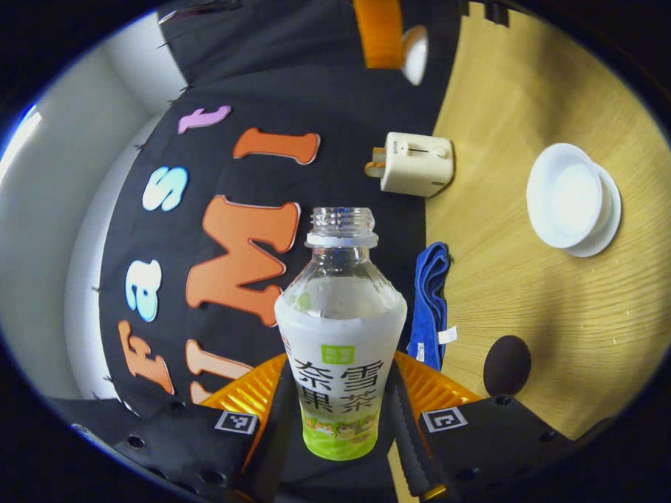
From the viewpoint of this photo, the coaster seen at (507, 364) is 182 millimetres away.
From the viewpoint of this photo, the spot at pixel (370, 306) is 87 millimetres away.
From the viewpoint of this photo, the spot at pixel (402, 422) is 67 millimetres away.
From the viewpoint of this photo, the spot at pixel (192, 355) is 536 millimetres away.
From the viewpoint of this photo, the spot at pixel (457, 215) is 416 millimetres away.
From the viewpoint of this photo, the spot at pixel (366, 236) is 93 millimetres away.
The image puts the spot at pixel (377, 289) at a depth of 93 millimetres.
